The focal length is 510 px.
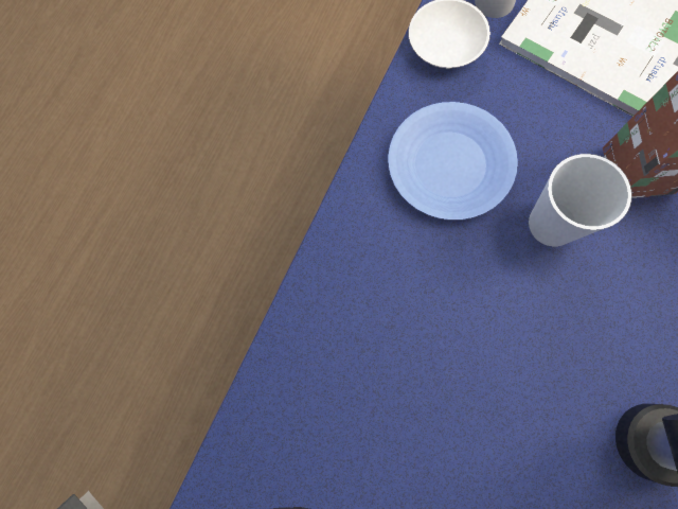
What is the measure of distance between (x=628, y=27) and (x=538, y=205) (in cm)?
30.0

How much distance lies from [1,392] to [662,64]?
169.0 cm

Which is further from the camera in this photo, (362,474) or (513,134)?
(513,134)

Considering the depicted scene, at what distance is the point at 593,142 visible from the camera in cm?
63.3

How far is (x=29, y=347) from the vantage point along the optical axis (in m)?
1.461

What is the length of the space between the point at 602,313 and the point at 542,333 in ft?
0.236

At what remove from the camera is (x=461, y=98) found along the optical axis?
659 mm

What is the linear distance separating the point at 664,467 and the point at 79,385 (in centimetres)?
140.4

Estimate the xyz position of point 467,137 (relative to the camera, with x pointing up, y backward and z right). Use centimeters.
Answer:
(14.7, -64.0, 16.2)

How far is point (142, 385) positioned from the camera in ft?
4.644

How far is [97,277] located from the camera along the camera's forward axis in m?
1.503

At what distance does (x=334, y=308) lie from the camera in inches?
23.61

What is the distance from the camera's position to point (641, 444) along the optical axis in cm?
51.2

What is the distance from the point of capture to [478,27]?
0.666 meters

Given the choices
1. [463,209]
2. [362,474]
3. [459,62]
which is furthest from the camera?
[459,62]

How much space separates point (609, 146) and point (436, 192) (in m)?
0.212

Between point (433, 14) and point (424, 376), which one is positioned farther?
point (433, 14)

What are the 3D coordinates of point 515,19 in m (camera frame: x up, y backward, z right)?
(0.307, -0.667, 0.231)

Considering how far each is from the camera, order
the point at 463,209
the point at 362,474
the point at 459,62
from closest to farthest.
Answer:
the point at 362,474 < the point at 463,209 < the point at 459,62

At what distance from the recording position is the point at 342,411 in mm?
570

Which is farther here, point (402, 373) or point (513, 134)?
point (513, 134)

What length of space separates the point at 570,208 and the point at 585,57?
20.3cm

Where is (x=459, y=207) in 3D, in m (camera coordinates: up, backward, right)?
(0.056, -0.609, 0.144)
